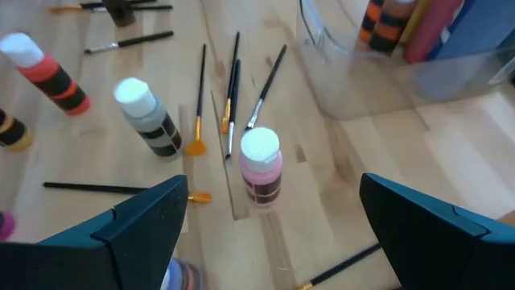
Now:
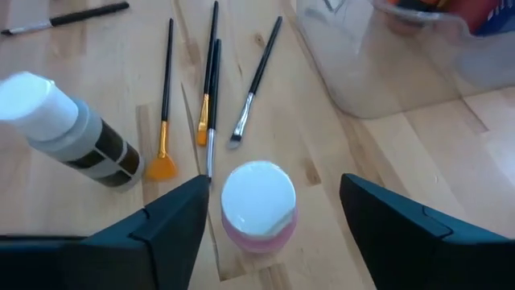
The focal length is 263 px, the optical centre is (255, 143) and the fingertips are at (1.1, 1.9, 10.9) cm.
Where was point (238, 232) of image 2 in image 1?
[247, 160]
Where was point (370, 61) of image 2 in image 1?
[344, 79]
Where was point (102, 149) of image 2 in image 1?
[164, 126]
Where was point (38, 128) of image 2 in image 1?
[135, 109]
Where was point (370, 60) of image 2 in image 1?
[344, 78]
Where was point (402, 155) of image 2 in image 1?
[366, 146]
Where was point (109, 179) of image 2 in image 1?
[162, 150]
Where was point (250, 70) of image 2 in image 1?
[261, 83]
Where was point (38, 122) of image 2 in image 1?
[137, 105]
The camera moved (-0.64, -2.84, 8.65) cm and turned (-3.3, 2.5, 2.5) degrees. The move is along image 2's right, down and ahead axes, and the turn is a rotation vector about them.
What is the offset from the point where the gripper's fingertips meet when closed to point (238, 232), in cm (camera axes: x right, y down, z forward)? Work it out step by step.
Match in image 1: (247, 160)
Lens distortion: small
Corrected for the turn = (247, 160) rotated by (3.3, -2.5, -2.5) degrees = (236, 145)
Parallax in y = 145 - 232 = -87 px
Pixels from centre = 145 - 143 = 2 px
Depth = (focal length * move down - pixels from centre * move ahead) / parallax = (263 * (-2.84) - 2 * 8.65) / (-87) = (-746.92 - 17.3) / (-87) = -764.22 / (-87) = 8.8 cm
Right of the camera = (x - centre x) * depth / focal length = (238 - 255) * 8.8 / 263 = -0.6 cm
Down from the camera = (y - centre y) * depth / focal length = (232 - 143) * 8.8 / 263 = 3.0 cm
From the fingertips = (right, down, depth) - fingertips = (-0.6, 3.0, 8.8) - (1.1, 1.9, 10.9) = (-1.7, 1.1, -2.1) cm
Between the fingers? yes
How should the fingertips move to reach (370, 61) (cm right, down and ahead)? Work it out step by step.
Match in image 1: (344, 79)
Lens distortion: small
Corrected for the turn = (344, 79) rotated by (3.3, -2.5, -2.5) degrees = (330, 60)
Parallax in x = 330 - 370 = -40 px
Pixels from centre = 330 - 255 = 75 px
Depth = (focal length * move right - pixels from centre * move ahead) / parallax = (263 * (-0.64) - 75 * 8.65) / (-40) = (-168.32 - 648.75) / (-40) = -817.07 / (-40) = 20.4 cm
Right of the camera = (x - centre x) * depth / focal length = (370 - 255) * 20.4 / 263 = 8.9 cm
Down from the camera = (y - centre y) * depth / focal length = (61 - 143) * 20.4 / 263 = -6.4 cm
From the fingertips = (right, down, depth) - fingertips = (8.9, -6.4, 20.4) - (1.1, 1.9, 10.9) = (7.8, -8.3, 9.5) cm
Between the fingers? no
